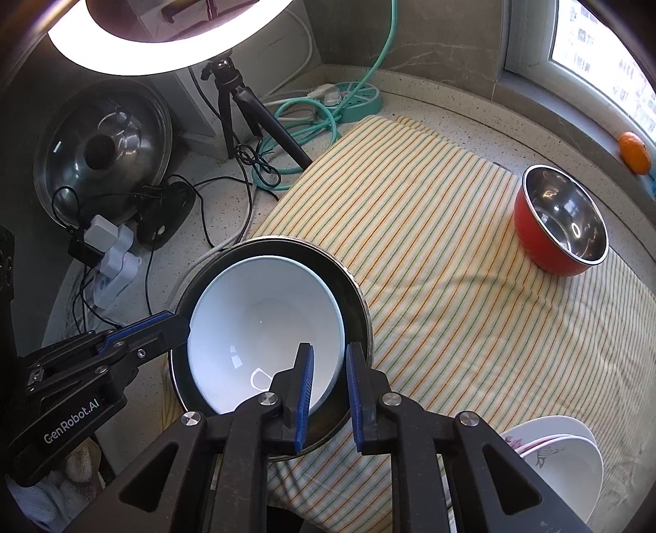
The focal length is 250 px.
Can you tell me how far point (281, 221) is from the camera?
0.26m

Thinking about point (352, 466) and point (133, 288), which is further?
point (133, 288)

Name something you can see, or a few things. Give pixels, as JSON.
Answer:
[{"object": "red bowl", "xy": [562, 222]}, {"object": "steel lid", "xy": [99, 148]}]

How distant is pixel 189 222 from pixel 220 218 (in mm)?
65

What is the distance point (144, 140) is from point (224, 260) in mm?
419

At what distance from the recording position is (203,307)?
0.16 metres

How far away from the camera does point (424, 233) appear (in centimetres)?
21.9

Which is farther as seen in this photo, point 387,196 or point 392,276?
point 387,196

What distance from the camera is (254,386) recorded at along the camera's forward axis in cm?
15.9

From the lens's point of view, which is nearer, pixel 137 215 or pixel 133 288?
pixel 133 288

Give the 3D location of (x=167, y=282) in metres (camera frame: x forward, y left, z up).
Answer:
(0.309, 0.230, 0.003)

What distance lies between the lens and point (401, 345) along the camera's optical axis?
0.19 meters

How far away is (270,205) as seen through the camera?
31.4 cm

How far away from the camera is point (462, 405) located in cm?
16.4

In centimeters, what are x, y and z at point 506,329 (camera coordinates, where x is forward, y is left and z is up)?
(17.4, -15.0, -3.8)

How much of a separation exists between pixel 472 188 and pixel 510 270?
0.329ft

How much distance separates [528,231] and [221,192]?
1.292ft

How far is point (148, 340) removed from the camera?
0.355ft
